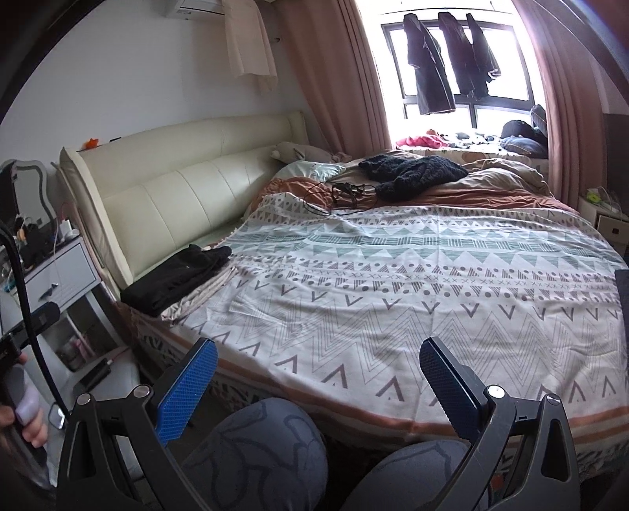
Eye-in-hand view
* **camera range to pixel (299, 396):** 12.0 inches
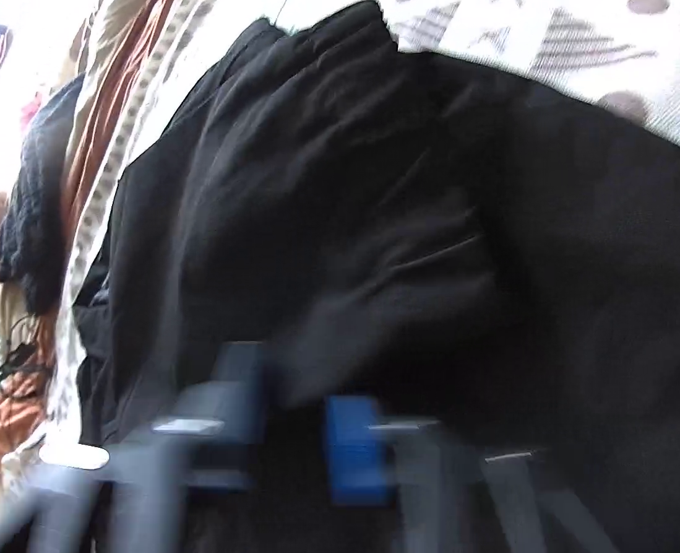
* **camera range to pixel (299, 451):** 4.7 inches
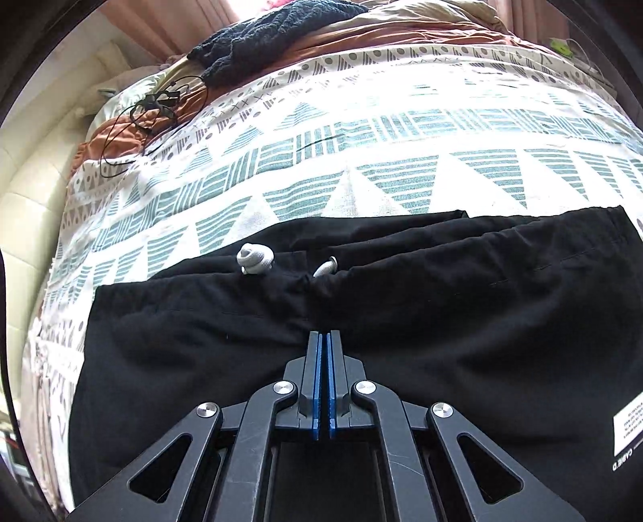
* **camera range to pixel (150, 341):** 4.5 inches
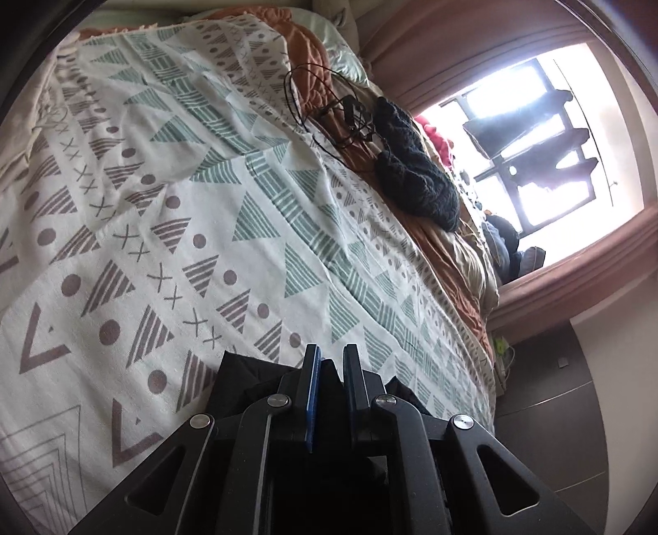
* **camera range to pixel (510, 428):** 48.5 inches
